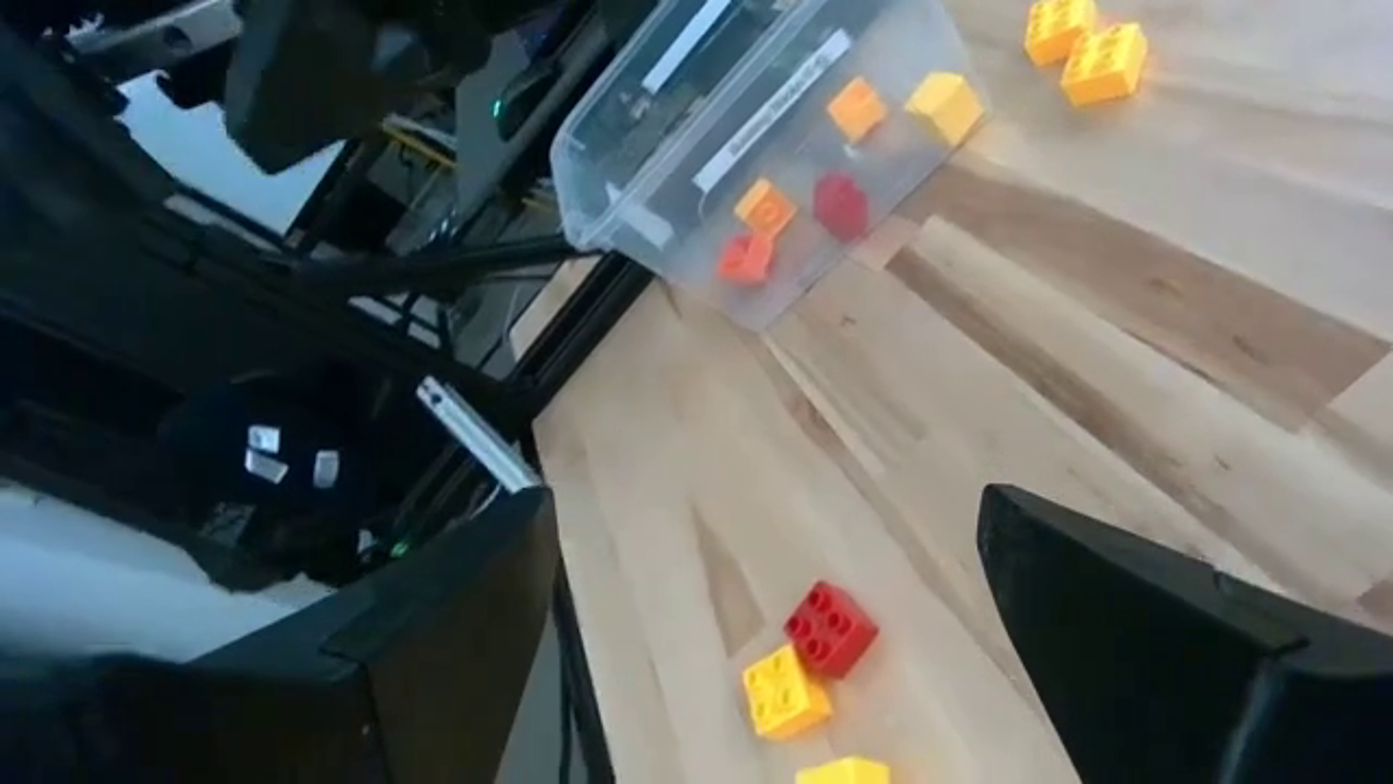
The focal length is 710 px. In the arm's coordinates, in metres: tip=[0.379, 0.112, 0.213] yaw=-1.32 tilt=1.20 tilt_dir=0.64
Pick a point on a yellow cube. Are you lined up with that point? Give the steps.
Yellow cube: at (1104, 64)
Spot straight below the gripper: (1210, 746)
Offset right in the image ~ 0.083 m, after correcting for the viewing angle (in raw pixels, the point is left of the landing spot)
Offset up in the image ~ 0.306 m
Image right, in the arm's axes = (cos(yaw), sin(yaw)) = (cos(-1.32), sin(-1.32)) = (0.248, -0.969)
Image up, in the arm's axes = (-sin(yaw), cos(yaw)) = (0.969, 0.248)
Move = offset right * image right + offset up * image up = 0.083 * (0.248, -0.969) + 0.306 * (0.969, 0.248) = (0.317, -0.005) m
New position = tip + move = (0.379, 0.112) + (0.317, -0.005) = (0.696, 0.107) m
Distance to move = sqrt(0.317**2 + (-0.005)**2) = 0.317 m
Lined up (within 0.02 m)? 0.317 >= 0.02, so no
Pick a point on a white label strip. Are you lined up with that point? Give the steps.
White label strip: at (834, 46)
Spot straight below the gripper: (1210, 746)
Offset right in the image ~ -0.015 m
Offset up in the image ~ 0.320 m
Image right, in the arm's axes = (cos(yaw), sin(yaw)) = (cos(-1.32), sin(-1.32)) = (0.248, -0.969)
Image up, in the arm's axes = (-sin(yaw), cos(yaw)) = (0.969, 0.248)
Move = offset right * image right + offset up * image up = -0.015 * (0.248, -0.969) + 0.320 * (0.969, 0.248) = (0.306, 0.094) m
New position = tip + move = (0.379, 0.112) + (0.306, 0.094) = (0.685, 0.206) m
Distance to move = sqrt(0.306**2 + 0.094**2) = 0.320 m
Lined up (within 0.02 m)? 0.320 >= 0.02, so no
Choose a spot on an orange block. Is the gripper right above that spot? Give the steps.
Orange block: at (767, 210)
Spot straight below the gripper: (1210, 746)
Offset right in the image ~ -0.101 m
Offset up in the image ~ 0.303 m
Image right, in the arm's axes = (cos(yaw), sin(yaw)) = (cos(-1.32), sin(-1.32)) = (0.248, -0.969)
Image up, in the arm's axes = (-sin(yaw), cos(yaw)) = (0.969, 0.248)
Move = offset right * image right + offset up * image up = -0.101 * (0.248, -0.969) + 0.303 * (0.969, 0.248) = (0.269, 0.173) m
New position = tip + move = (0.379, 0.112) + (0.269, 0.173) = (0.648, 0.285) m
Distance to move = sqrt(0.269**2 + 0.173**2) = 0.320 m
Lined up (within 0.02 m)? 0.320 >= 0.02, so no
